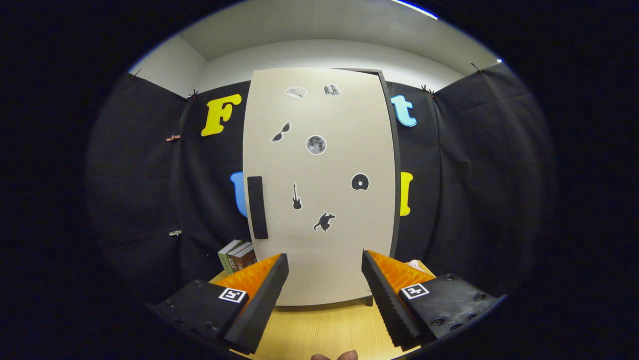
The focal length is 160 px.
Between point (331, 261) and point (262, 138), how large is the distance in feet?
0.980

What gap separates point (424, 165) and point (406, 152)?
123mm

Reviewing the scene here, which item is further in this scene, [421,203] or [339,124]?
[421,203]

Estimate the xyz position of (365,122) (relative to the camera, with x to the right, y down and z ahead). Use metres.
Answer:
(0.082, -0.147, 0.298)

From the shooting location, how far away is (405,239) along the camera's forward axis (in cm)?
69.8

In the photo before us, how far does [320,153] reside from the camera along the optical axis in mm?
287

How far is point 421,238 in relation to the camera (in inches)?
27.54

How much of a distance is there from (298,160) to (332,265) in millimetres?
243

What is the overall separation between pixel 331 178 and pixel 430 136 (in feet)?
2.322

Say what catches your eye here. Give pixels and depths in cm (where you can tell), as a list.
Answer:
- table (324,330)
- black vertical handle (257,206)
- tall beige cabinet (319,185): 28.8 cm

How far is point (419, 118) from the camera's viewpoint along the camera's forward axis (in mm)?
663

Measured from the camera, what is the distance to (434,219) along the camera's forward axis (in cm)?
69.4

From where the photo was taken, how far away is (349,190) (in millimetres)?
297

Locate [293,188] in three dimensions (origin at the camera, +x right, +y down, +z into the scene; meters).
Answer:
(-0.053, 0.004, 0.281)

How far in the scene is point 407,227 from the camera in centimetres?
69.5

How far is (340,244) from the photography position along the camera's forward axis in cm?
29.7

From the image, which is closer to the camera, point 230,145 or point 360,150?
point 360,150
